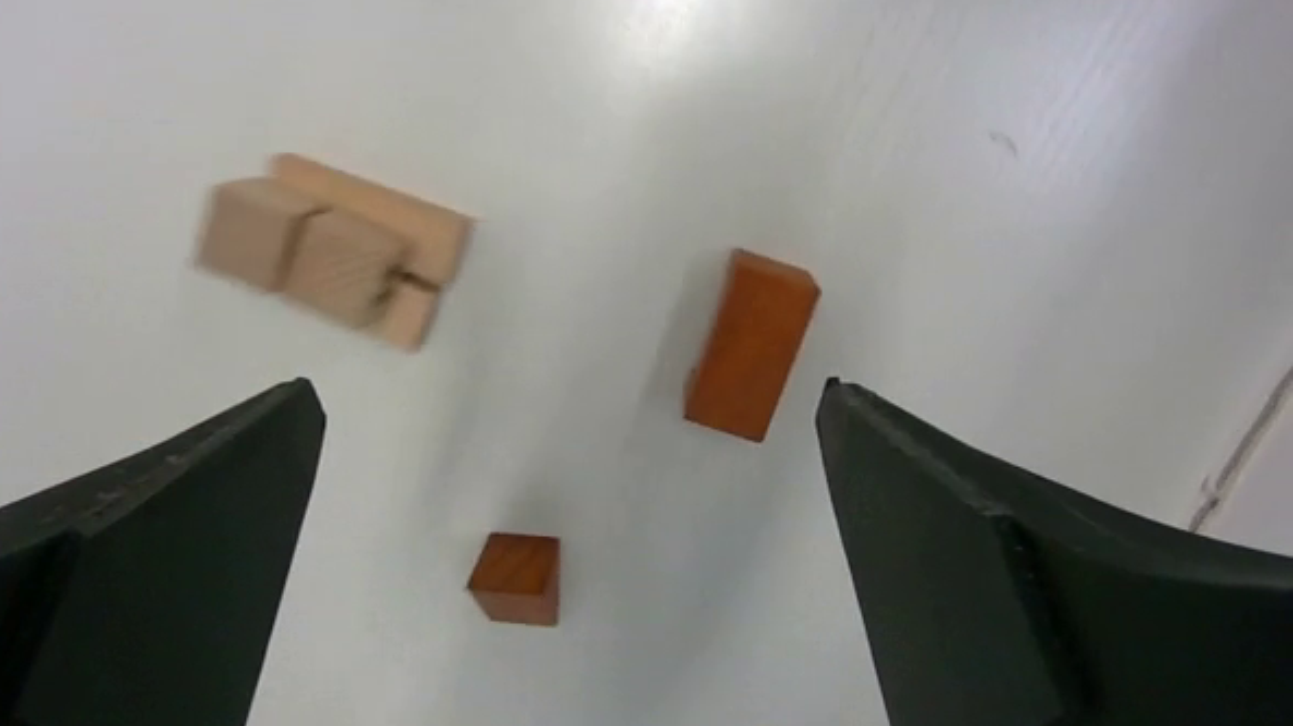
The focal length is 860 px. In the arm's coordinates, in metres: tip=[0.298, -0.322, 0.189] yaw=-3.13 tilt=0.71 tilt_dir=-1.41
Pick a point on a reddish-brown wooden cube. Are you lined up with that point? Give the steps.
Reddish-brown wooden cube: pixel (513, 578)
Going straight down, the gripper lands at: (643, 263)
Offset right in the image ≈ -0.049 m
Offset up in the image ≈ -0.122 m
Image right, in the arm's axes = (cos(yaw), sin(yaw)) = (cos(-3.13), sin(-3.13)) = (-1.000, -0.012)
Image up, in the arm's axes = (-sin(yaw), cos(yaw)) = (0.012, -1.000)
Move = offset right · image right + offset up · image up = -0.049 · (-1.000, -0.012) + (-0.122) · (0.012, -1.000) = (0.048, 0.123) m
Target = tip + move = (0.298, -0.322) + (0.048, 0.123) = (0.346, -0.199) m
Distance to move = √(0.048² + 0.123²) = 0.132 m
Lined up (within 0.02 m)? 0.132 ≥ 0.02, so no
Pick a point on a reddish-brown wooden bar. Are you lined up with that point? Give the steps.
Reddish-brown wooden bar: pixel (748, 341)
Going straight down, the gripper lands at: (643, 263)
Offset right in the image ≈ 0.039 m
Offset up in the image ≈ -0.022 m
Image right, in the arm's axes = (cos(yaw), sin(yaw)) = (cos(-3.13), sin(-3.13)) = (-1.000, -0.012)
Image up, in the arm's axes = (-sin(yaw), cos(yaw)) = (0.012, -1.000)
Move = offset right · image right + offset up · image up = 0.039 · (-1.000, -0.012) + (-0.022) · (0.012, -1.000) = (-0.039, 0.022) m
Target = tip + move = (0.298, -0.322) + (-0.039, 0.022) = (0.259, -0.300) m
Distance to move = √((-0.039)² + 0.022²) = 0.045 m
Lined up (within 0.02 m)? 0.045 ≥ 0.02, so no
